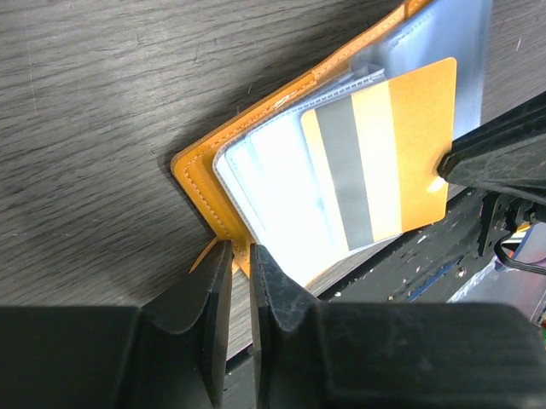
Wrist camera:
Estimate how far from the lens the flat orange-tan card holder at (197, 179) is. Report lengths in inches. 4.9 inches
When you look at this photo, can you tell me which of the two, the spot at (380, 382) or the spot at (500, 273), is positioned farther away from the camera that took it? the spot at (500, 273)
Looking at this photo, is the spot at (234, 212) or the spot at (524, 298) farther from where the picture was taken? the spot at (524, 298)
